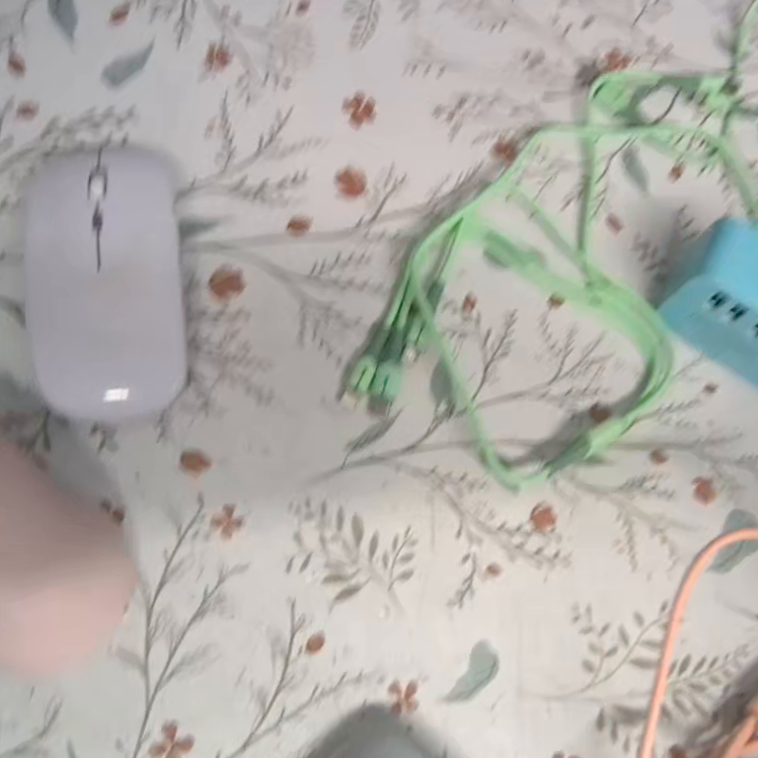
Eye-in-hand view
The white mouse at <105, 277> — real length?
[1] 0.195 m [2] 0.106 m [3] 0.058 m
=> 2
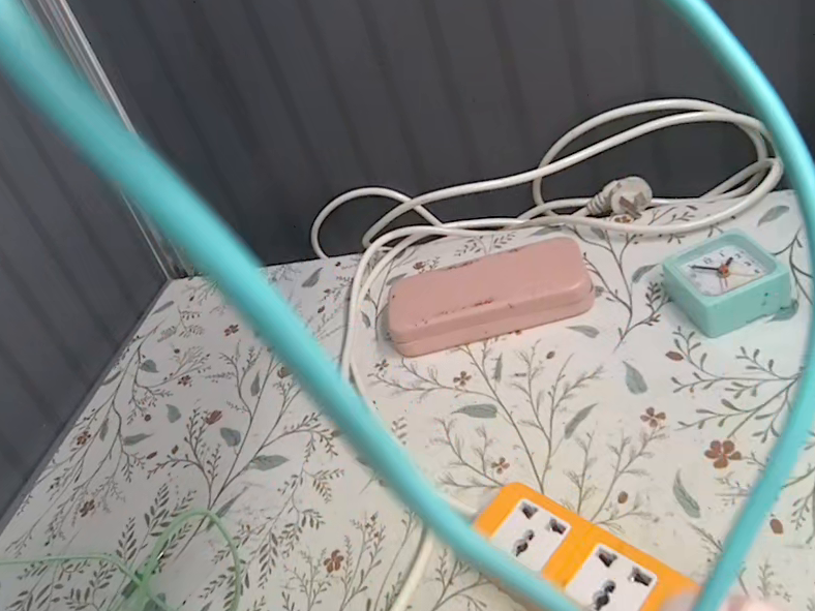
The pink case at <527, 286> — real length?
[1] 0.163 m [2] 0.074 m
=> 1
